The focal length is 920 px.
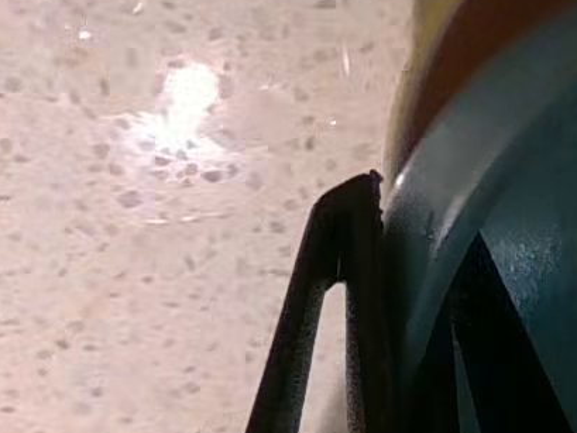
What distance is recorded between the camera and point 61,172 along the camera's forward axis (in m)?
0.21

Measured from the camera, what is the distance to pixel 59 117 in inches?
7.86

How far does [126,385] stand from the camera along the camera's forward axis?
0.766 feet

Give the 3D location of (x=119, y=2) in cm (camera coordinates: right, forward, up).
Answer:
(-3.4, 18.8, 4.3)

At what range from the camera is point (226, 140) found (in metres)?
0.20

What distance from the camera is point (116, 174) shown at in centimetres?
20.6

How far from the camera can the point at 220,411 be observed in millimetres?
237

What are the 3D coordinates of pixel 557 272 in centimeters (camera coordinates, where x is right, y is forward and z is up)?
(4.8, 16.2, -1.0)

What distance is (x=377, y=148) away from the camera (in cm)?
20.4

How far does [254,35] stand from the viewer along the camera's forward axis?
0.19 meters

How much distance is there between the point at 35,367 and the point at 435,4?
13.1 cm

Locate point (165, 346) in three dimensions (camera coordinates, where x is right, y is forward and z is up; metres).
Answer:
(-0.031, 0.228, -0.032)

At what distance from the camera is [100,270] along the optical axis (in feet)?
0.71
